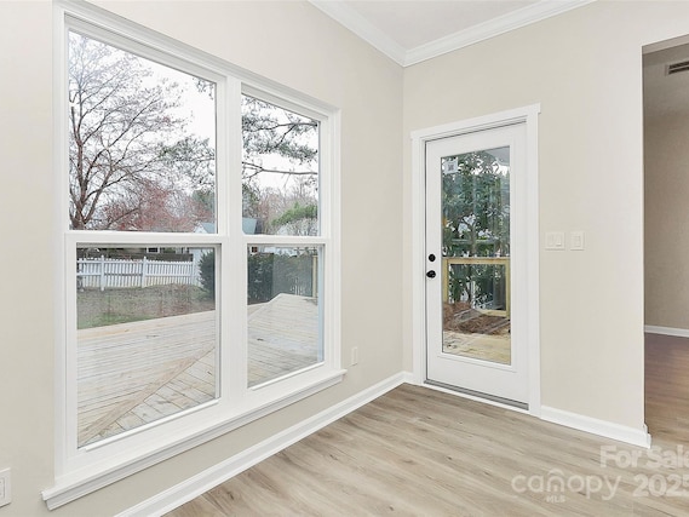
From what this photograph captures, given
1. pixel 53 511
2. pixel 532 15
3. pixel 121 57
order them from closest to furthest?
pixel 53 511
pixel 121 57
pixel 532 15

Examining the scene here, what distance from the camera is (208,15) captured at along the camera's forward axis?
187 cm

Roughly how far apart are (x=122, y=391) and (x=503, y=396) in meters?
2.45

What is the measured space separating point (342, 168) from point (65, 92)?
5.11 feet

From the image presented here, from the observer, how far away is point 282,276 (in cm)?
239

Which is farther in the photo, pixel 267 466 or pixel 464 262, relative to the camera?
pixel 464 262

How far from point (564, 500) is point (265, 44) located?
2.68m

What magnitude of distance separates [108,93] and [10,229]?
69 cm

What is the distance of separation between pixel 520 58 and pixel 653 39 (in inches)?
28.4

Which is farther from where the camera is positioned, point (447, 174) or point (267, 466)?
point (447, 174)

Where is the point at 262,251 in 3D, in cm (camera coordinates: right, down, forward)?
(-47, -4, 225)

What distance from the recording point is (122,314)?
1.69 meters

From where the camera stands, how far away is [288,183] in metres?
2.44

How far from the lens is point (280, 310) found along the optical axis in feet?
7.78

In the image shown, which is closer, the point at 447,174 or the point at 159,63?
the point at 159,63

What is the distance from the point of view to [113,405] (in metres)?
1.66

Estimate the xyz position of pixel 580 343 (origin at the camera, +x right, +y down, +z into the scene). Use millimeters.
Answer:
(1478, 531, 2509)

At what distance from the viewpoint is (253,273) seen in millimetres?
2200

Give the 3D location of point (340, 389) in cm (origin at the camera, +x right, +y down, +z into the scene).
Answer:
(-3, 89, 270)

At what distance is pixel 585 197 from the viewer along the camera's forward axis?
247 cm

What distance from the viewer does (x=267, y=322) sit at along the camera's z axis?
228 cm

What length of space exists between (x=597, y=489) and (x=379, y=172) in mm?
2258

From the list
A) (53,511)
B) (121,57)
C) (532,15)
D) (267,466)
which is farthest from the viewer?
(532,15)
